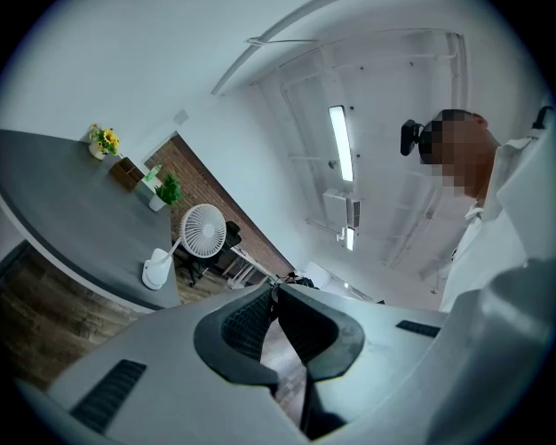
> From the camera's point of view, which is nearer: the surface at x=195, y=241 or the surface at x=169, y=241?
the surface at x=195, y=241
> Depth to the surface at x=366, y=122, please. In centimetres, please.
162 cm
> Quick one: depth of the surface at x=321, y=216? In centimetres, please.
427 cm
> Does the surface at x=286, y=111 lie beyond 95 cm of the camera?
yes
